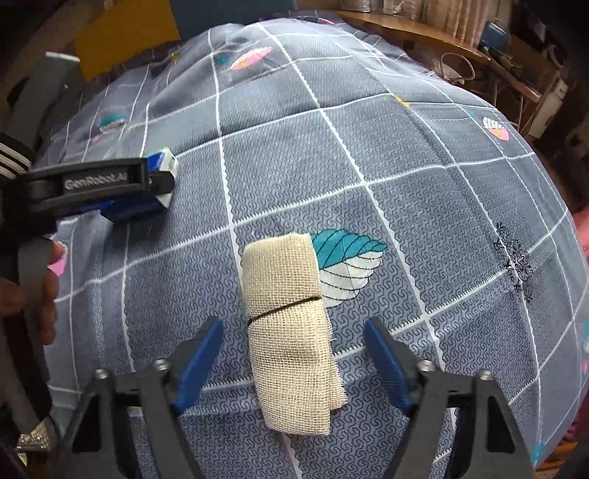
Quick one: depth of the beige gauze roll at 290,324?
Answer:
104 mm.
Quick one: depth of the spot at 249,84?
Answer:
219 mm.
Quick one: depth of the spot at 306,373?
Answer:
95 mm.
